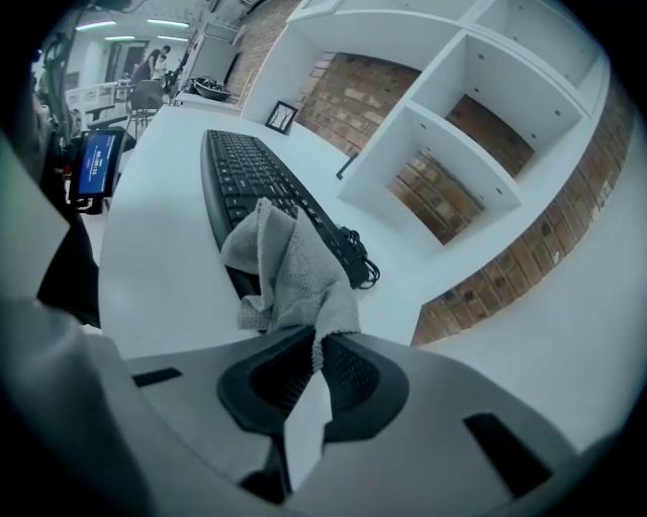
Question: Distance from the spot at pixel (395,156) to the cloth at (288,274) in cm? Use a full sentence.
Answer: The Euclidean distance from the cloth at (288,274) to the spot at pixel (395,156) measures 39.8 centimeters.

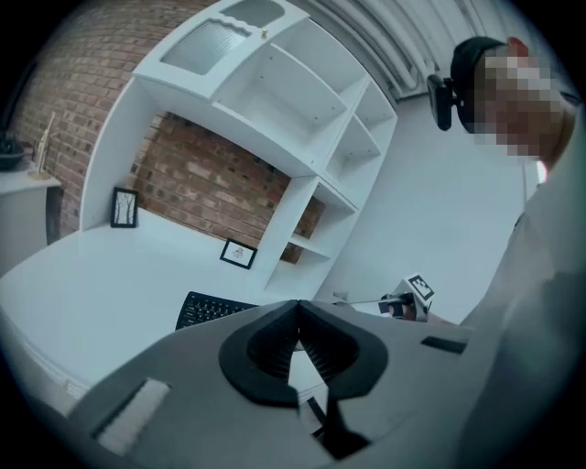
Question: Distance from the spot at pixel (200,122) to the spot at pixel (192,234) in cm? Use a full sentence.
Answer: The Euclidean distance from the spot at pixel (192,234) to the spot at pixel (200,122) measures 47.5 centimeters.

